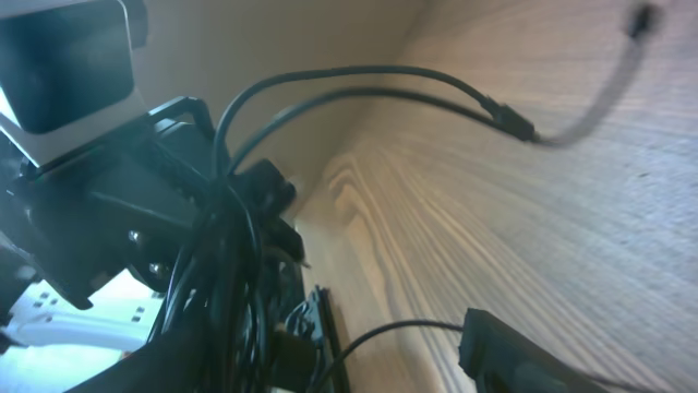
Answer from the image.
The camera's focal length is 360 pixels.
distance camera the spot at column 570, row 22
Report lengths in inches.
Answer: I'd say 13.8 in.
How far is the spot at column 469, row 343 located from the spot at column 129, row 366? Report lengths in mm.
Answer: The distance is about 80 mm.
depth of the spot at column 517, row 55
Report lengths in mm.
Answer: 404 mm, roughly.
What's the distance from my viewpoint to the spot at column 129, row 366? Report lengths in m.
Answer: Roughly 0.061 m from the viewpoint.
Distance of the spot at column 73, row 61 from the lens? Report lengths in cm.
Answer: Roughly 11.3 cm from the viewpoint.
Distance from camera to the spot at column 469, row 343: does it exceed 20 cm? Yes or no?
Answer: No.
